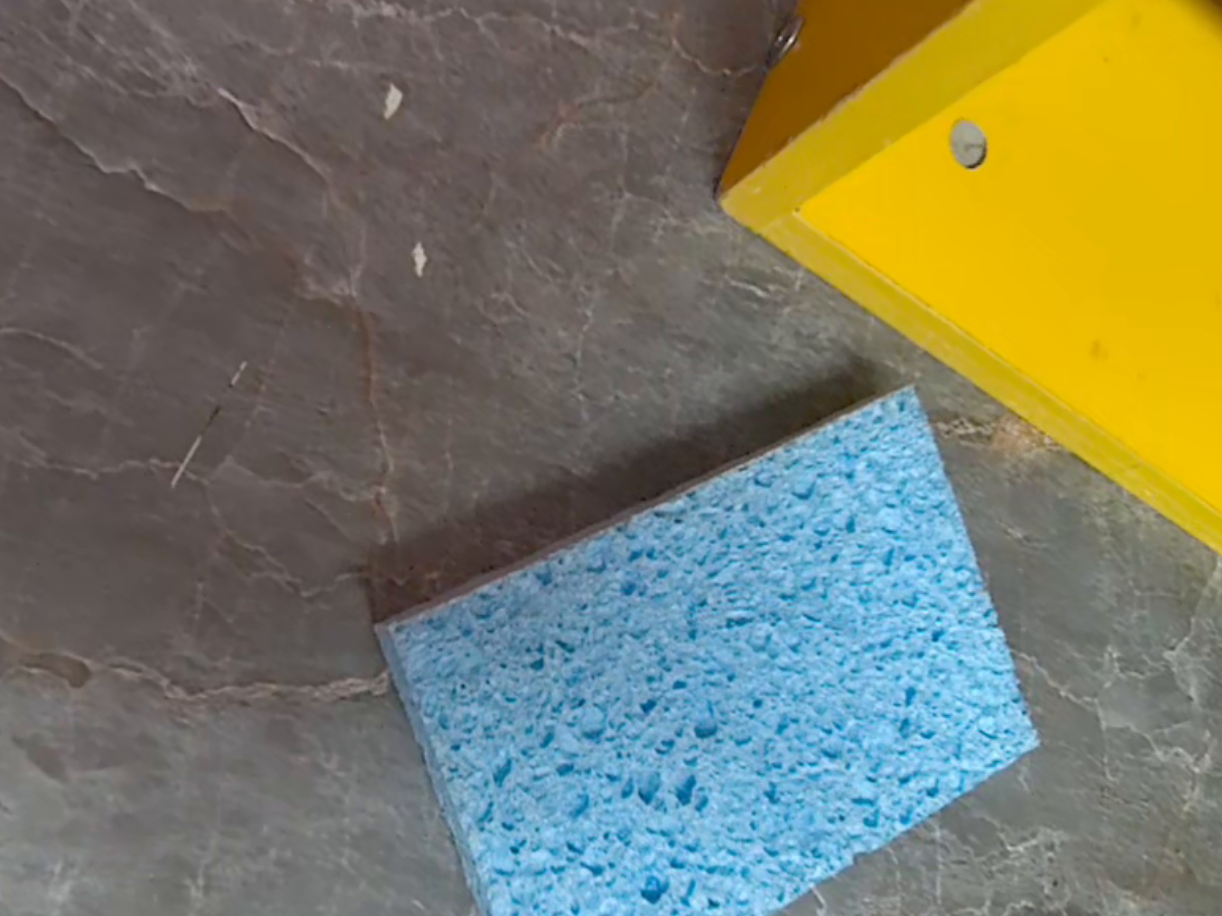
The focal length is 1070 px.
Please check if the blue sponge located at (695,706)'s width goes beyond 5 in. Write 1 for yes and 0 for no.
0

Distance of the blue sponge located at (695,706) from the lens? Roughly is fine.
20 cm.

